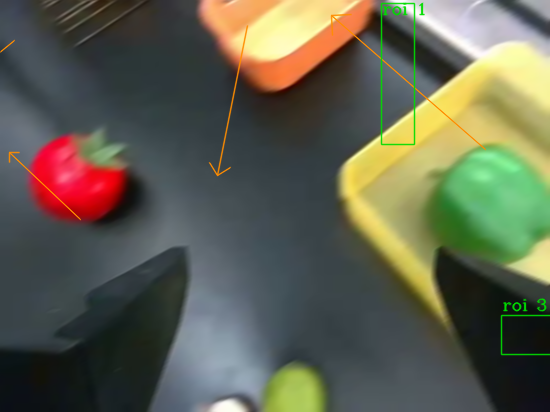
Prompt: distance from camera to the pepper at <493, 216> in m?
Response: The depth is 0.238 m.

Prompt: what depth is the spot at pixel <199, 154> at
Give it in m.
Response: Estimated at 0.350 m.

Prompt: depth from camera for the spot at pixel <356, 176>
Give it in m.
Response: I'd estimate 0.289 m.

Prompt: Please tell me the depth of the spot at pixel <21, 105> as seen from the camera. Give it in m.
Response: Roughly 0.391 m from the viewpoint.

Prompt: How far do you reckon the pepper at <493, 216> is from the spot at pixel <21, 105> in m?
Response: 0.448 m or so.

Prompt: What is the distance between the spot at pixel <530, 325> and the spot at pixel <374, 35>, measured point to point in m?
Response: 0.367 m

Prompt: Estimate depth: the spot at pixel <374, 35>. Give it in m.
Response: The spot at pixel <374, 35> sits about 0.375 m away.

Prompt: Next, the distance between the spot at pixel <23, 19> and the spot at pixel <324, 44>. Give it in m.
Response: Around 0.355 m, point to point.

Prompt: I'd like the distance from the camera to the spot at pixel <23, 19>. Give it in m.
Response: The depth is 0.432 m.

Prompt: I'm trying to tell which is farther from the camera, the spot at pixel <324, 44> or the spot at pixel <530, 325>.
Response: The spot at pixel <324, 44>, it's more distant.

